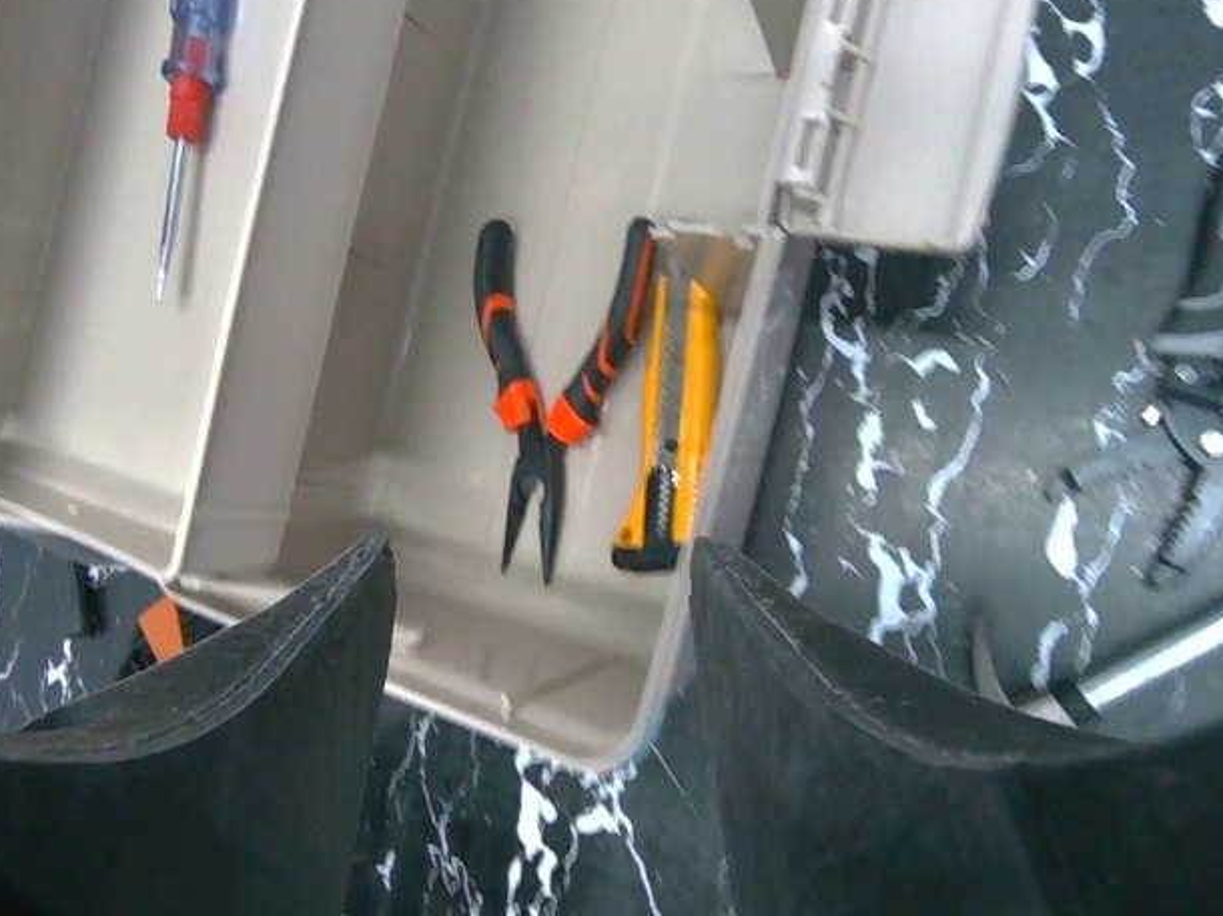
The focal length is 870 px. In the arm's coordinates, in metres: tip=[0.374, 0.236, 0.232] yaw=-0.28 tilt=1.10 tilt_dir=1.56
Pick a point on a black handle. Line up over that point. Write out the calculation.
Black handle: pixel (1195, 333)
Spot straight below the gripper: (795, 568)
Error right in the image ≈ 0.135 m
Error up in the image ≈ 0.074 m
Image right, in the arm's axes = (cos(yaw), sin(yaw)) = (cos(-0.28), sin(-0.28)) = (0.961, -0.276)
Image up, in the arm's axes = (-sin(yaw), cos(yaw)) = (0.276, 0.961)
Move = error right * image right + error up * image up = 0.135 * (0.961, -0.276) + 0.074 * (0.276, 0.961) = (0.150, 0.034) m
New position = tip + move = (0.374, 0.236) + (0.150, 0.034) = (0.524, 0.270) m
Distance to move = sqrt(0.150^2 + 0.034^2) = 0.154 m
Lined up already (within 0.02 m)? 0.154 >= 0.02, so no
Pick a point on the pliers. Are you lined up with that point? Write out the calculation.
Pliers: pixel (552, 429)
Spot straight below the gripper: (795, 568)
Error right in the image ≈ -0.095 m
Error up in the image ≈ 0.060 m
Image right, in the arm's axes = (cos(yaw), sin(yaw)) = (cos(-0.28), sin(-0.28)) = (0.961, -0.276)
Image up, in the arm's axes = (-sin(yaw), cos(yaw)) = (0.276, 0.961)
Move = error right * image right + error up * image up = -0.095 * (0.961, -0.276) + 0.060 * (0.276, 0.961) = (-0.075, 0.084) m
New position = tip + move = (0.374, 0.236) + (-0.075, 0.084) = (0.299, 0.320) m
Distance to move = sqrt((-0.075)^2 + 0.084^2) = 0.113 m
Lined up (within 0.02 m)? 0.113 >= 0.02, so no
